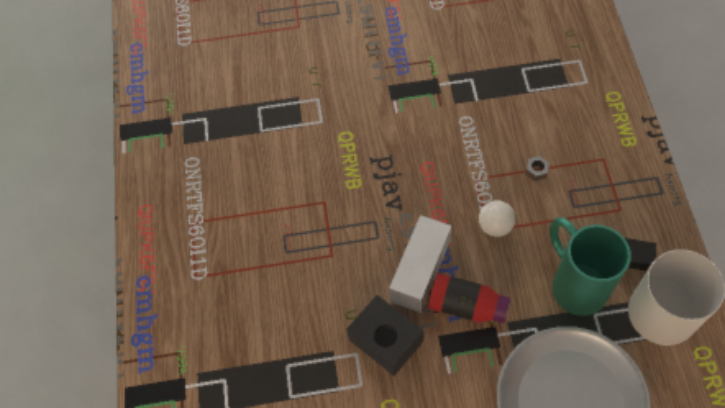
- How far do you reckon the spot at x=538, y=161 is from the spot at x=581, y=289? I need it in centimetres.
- 20.6 cm
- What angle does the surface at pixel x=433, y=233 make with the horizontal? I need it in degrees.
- 0°
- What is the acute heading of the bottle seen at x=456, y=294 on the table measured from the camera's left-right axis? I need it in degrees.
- 18°
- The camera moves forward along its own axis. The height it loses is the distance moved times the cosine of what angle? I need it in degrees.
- 28°
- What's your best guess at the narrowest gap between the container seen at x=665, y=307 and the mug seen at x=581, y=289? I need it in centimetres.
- 2.3 cm
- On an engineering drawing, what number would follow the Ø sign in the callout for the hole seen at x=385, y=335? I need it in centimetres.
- 2.6 cm
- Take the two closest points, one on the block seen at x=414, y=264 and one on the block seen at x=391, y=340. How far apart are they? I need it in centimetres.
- 1.4 cm
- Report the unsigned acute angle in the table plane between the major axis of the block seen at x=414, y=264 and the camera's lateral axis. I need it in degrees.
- 67°
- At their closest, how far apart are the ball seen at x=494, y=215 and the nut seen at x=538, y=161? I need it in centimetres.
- 6.0 cm
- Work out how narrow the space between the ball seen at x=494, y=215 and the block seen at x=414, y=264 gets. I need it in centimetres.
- 3.7 cm
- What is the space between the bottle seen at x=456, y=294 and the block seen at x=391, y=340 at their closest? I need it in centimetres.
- 2.9 cm
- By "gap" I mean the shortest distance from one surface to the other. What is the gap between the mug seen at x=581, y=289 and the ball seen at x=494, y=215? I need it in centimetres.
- 4.4 cm
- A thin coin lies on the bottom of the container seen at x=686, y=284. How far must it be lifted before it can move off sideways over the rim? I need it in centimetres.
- 7.7 cm
